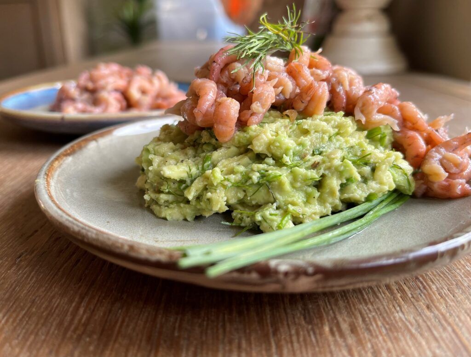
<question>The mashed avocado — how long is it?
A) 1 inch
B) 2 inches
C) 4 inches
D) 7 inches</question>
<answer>C) 4 inches</answer>
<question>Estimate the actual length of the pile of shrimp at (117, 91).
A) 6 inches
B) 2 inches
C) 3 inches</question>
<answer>C) 3 inches</answer>
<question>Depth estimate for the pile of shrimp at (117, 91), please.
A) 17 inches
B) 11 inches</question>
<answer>A) 17 inches</answer>
